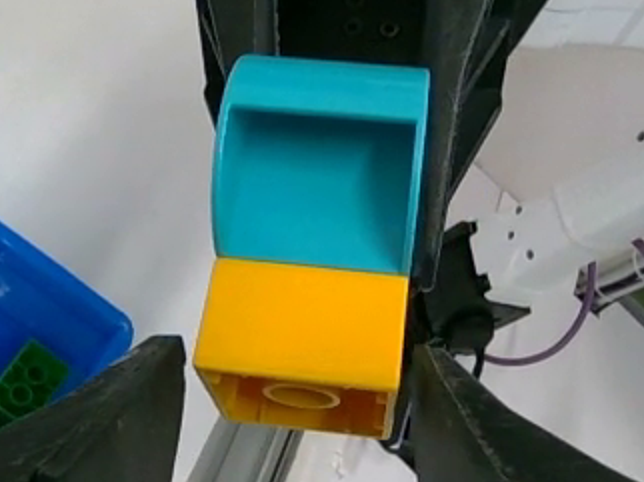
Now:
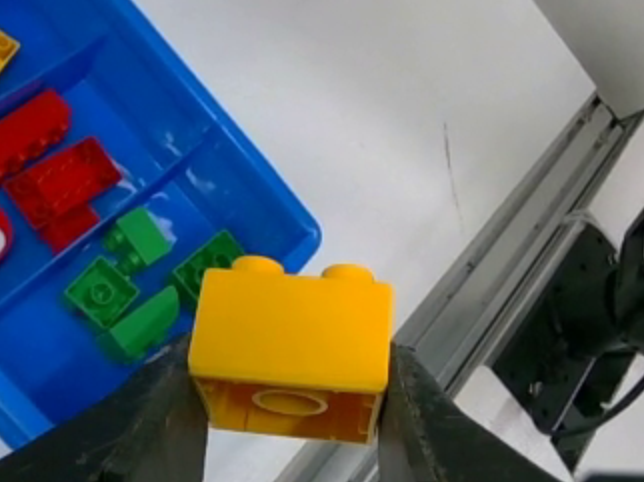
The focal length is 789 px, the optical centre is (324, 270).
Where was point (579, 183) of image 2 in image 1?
hidden
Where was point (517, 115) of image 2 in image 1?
hidden
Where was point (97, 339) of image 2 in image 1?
out of view
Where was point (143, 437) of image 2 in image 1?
on the gripper
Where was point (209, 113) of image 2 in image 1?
out of view
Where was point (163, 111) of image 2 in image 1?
out of view
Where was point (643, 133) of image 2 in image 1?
hidden
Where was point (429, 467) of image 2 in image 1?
on the gripper
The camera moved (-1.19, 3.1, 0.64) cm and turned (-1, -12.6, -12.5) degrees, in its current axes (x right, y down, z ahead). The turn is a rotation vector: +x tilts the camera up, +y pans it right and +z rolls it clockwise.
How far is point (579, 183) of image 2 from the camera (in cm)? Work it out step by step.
In image 1: hidden, so can't triangulate
Depth by eye ≈ 76.3 cm
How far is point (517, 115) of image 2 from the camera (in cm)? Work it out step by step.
In image 1: hidden, so can't triangulate
Depth by eye ≈ 72.0 cm
